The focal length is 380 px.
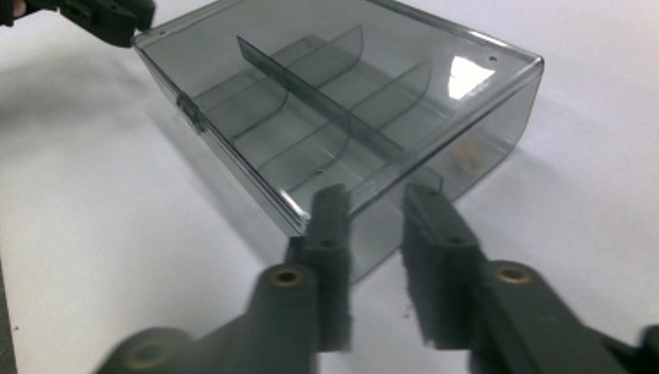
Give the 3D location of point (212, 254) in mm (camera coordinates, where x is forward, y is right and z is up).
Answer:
(181, -55, -32)

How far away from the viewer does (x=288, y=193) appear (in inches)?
7.58

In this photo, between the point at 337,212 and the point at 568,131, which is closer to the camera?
the point at 337,212

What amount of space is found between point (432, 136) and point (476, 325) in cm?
8.3

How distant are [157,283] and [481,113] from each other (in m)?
0.157

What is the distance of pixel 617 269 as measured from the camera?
14.2 cm

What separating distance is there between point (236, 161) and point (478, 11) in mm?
224

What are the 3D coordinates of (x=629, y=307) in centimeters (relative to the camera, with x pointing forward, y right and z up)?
(13.3, 10.8, -4.3)

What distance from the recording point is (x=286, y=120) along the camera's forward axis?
229mm

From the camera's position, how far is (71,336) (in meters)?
0.167

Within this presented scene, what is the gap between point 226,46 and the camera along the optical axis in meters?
0.256

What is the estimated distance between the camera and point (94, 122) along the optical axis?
0.888 feet

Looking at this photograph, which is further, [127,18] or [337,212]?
[127,18]

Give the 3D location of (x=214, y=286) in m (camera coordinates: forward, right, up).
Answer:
(0.170, -0.051, -0.044)

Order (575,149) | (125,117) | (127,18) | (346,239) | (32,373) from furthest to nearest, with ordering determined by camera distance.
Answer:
(125,117), (127,18), (575,149), (32,373), (346,239)

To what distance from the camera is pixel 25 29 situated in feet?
1.339

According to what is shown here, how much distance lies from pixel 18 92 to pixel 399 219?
34.0cm

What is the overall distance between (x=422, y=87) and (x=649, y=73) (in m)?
0.125

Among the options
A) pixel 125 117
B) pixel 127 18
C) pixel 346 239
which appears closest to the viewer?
pixel 346 239

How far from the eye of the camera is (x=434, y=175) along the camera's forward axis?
0.145 metres

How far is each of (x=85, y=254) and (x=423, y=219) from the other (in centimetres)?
18.4

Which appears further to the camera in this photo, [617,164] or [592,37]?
[592,37]

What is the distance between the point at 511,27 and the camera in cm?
25.5
